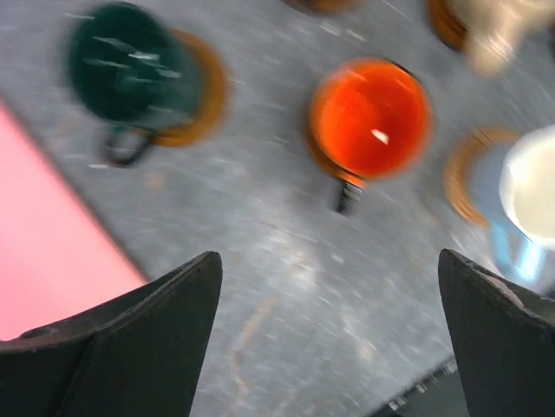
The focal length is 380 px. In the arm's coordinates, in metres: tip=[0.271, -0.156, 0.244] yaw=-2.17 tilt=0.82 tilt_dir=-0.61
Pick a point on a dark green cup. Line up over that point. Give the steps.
Dark green cup: at (127, 65)
Going straight down, the gripper lands at: (328, 212)
Gap right in the image ≈ -0.159 m
Gap up in the image ≈ 0.124 m
Image right, in the arm's axes = (cos(yaw), sin(yaw)) = (cos(-2.17), sin(-2.17)) = (-0.564, -0.826)
Image up, in the arm's axes = (-sin(yaw), cos(yaw)) = (0.826, -0.564)
Move = gap right × image right + gap up × image up = -0.159 × (-0.564, -0.826) + 0.124 × (0.826, -0.564) = (0.192, 0.061) m
Target = tip + move = (0.271, -0.156) + (0.192, 0.061) = (0.463, -0.095) m
Distance to move = √(0.192² + 0.061²) = 0.201 m
Lined up already (within 0.02 m)? 0.201 ≥ 0.02, so no
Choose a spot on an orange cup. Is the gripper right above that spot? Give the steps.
Orange cup: at (368, 117)
Going straight down, the gripper lands at: (328, 212)
Gap right in the image ≈ 0.035 m
Gap up in the image ≈ 0.084 m
Image right, in the arm's axes = (cos(yaw), sin(yaw)) = (cos(-2.17), sin(-2.17)) = (-0.564, -0.826)
Image up, in the arm's axes = (-sin(yaw), cos(yaw)) = (0.826, -0.564)
Move = gap right × image right + gap up × image up = 0.035 × (-0.564, -0.826) + 0.084 × (0.826, -0.564) = (0.050, -0.076) m
Target = tip + move = (0.271, -0.156) + (0.050, -0.076) = (0.321, -0.232) m
Distance to move = √(0.050² + (-0.076)²) = 0.091 m
Lined up (within 0.02 m)? 0.091 ≥ 0.02, so no
